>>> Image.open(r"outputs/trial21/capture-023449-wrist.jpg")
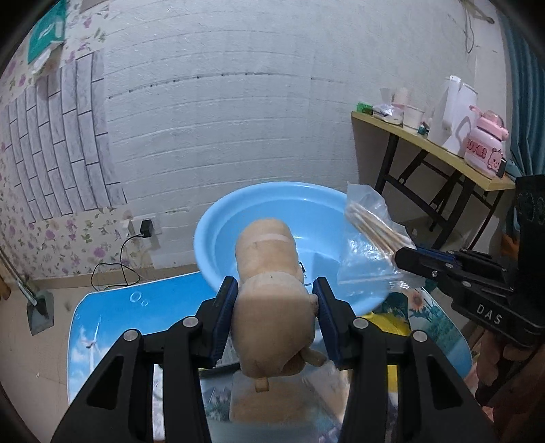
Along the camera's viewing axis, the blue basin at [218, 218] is 281 mm out.
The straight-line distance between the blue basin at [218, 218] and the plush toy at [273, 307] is 211 mm.
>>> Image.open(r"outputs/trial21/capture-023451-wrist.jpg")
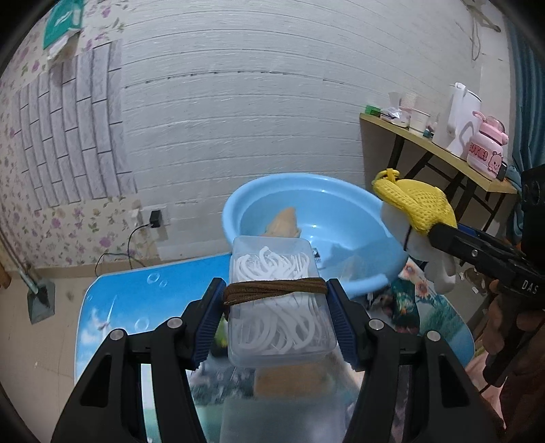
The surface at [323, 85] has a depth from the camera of 611 mm.
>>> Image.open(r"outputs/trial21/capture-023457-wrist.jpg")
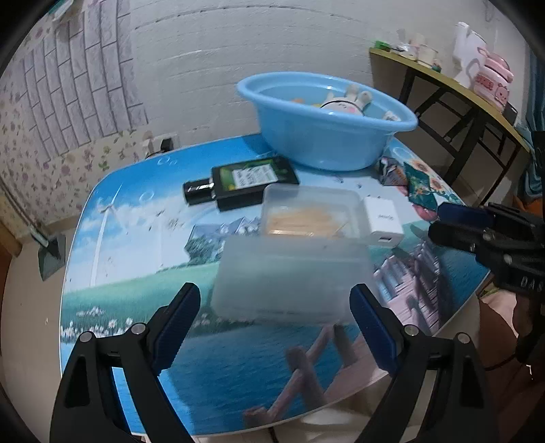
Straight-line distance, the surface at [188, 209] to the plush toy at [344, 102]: 288 mm.
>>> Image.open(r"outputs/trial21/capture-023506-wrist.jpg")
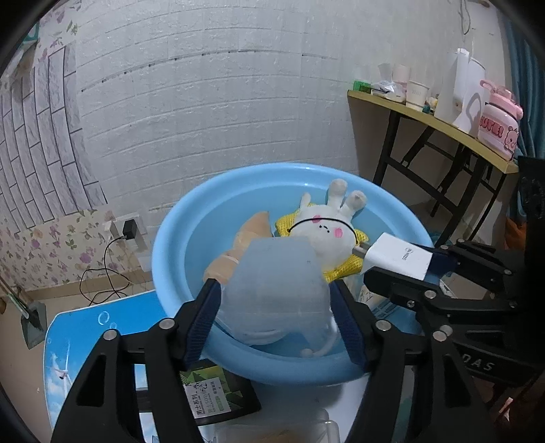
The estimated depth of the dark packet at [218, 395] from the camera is 122 mm.
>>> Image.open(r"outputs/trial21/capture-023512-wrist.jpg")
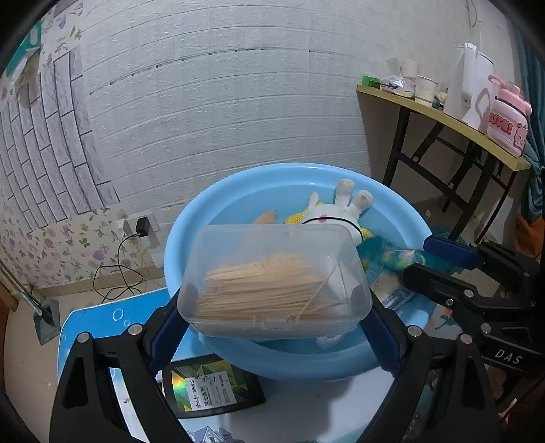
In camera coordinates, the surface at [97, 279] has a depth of 746 mm.
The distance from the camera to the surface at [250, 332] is 91 mm.
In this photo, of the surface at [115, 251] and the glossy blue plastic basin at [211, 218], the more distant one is the surface at [115, 251].
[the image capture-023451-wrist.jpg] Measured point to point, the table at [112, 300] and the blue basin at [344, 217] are 412 mm apart.
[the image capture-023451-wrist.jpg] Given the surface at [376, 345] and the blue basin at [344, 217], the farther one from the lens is the blue basin at [344, 217].
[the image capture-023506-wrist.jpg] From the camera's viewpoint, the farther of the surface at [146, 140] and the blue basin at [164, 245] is the surface at [146, 140].
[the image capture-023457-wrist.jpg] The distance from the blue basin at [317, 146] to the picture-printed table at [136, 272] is 229 mm.
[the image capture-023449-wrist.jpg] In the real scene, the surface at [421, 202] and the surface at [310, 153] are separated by 471 mm, point to point.
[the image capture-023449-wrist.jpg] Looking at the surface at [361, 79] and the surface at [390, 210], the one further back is the surface at [390, 210].
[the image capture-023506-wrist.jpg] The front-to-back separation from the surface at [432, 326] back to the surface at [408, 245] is 61 mm.
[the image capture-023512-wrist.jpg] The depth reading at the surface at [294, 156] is 714 mm.
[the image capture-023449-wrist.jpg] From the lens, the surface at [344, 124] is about 724 mm away.
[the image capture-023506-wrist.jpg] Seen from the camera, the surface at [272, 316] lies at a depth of 114 mm.
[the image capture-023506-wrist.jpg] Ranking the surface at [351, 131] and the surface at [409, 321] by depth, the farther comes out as the surface at [351, 131].
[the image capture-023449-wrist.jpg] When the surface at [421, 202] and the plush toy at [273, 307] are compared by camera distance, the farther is the surface at [421, 202].
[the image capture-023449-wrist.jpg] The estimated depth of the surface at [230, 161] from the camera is 696 mm.
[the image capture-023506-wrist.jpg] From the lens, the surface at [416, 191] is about 1173 mm away.
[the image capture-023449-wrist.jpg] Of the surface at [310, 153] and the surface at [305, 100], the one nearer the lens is the surface at [305, 100].
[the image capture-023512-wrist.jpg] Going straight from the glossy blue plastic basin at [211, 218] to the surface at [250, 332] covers 159 mm.
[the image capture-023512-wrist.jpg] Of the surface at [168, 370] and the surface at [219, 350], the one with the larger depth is the surface at [168, 370].
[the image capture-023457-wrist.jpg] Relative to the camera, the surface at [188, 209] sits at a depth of 212 mm.
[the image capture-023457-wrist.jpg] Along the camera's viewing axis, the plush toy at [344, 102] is 284 mm out.
